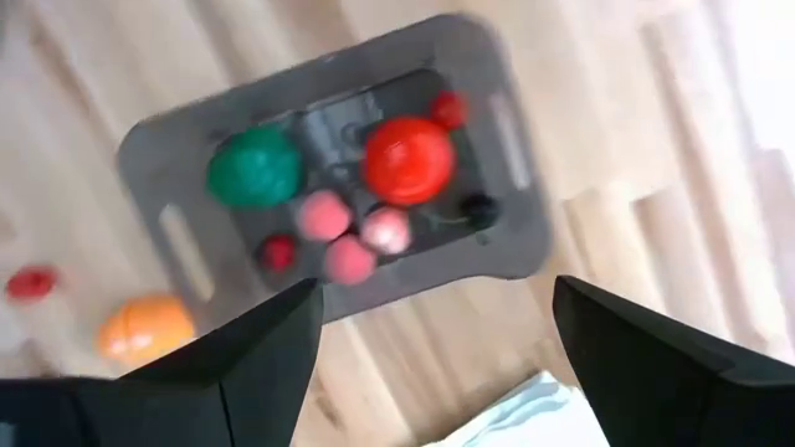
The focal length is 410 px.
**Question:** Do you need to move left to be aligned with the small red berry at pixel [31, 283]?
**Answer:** yep

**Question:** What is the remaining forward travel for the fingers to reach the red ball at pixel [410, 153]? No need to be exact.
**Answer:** 14 centimeters more.

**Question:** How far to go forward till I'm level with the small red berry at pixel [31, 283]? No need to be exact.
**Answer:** 14 centimeters along the approach axis.

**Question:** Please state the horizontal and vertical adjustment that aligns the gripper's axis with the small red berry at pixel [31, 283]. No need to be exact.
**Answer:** It's 27 centimeters left and 8 centimeters down in the gripper's frame.

